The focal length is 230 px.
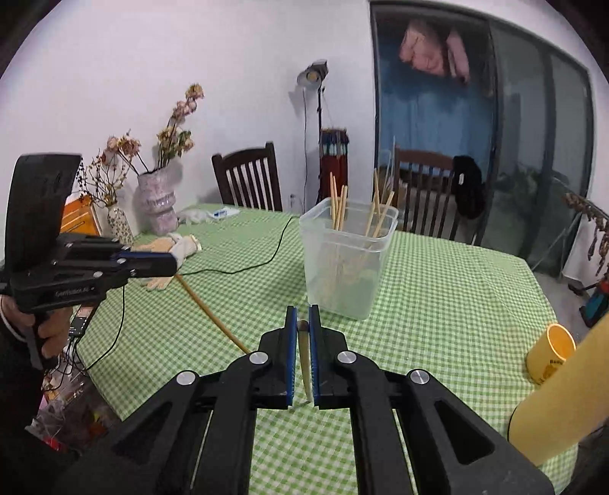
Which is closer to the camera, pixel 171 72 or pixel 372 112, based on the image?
pixel 171 72

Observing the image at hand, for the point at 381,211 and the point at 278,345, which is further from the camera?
the point at 381,211

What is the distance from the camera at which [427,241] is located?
2.078 feet

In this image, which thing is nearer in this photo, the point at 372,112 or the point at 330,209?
the point at 330,209

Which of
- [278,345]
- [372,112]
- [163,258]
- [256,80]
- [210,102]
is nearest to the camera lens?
[278,345]

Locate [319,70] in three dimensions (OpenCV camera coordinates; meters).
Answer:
(0.128, -1.336, 1.347)

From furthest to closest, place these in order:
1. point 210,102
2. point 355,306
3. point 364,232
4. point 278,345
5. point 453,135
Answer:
1. point 453,135
2. point 210,102
3. point 364,232
4. point 355,306
5. point 278,345

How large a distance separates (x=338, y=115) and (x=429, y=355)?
184.4cm

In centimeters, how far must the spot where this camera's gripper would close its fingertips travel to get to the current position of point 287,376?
6.8

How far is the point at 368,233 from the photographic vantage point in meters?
0.44

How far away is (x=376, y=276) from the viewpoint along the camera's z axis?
1.148 feet

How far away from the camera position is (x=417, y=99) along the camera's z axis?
7.336 ft

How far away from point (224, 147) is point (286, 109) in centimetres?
72.5

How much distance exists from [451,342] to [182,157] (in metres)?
1.13

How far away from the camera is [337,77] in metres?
1.48

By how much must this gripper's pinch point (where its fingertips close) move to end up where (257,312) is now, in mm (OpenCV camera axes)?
(-87, 80, 305)

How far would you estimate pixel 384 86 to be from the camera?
233.9cm

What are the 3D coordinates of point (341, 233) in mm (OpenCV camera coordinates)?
(57, -27, 334)

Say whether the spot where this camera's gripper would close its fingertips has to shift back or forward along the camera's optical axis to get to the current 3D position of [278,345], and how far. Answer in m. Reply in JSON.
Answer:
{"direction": "back", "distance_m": 0.050}

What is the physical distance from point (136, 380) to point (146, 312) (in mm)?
179

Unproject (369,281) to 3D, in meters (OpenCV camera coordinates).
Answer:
(0.106, 0.047, 0.358)

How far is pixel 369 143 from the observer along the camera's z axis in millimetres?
1756

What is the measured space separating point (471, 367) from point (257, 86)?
1.61 metres

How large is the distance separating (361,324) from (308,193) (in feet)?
5.72

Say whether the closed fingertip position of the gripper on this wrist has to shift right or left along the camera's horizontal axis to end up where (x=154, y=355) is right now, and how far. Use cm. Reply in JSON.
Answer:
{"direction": "left", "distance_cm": 26.9}

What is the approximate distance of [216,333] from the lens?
388 millimetres

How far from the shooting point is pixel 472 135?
2.10 metres
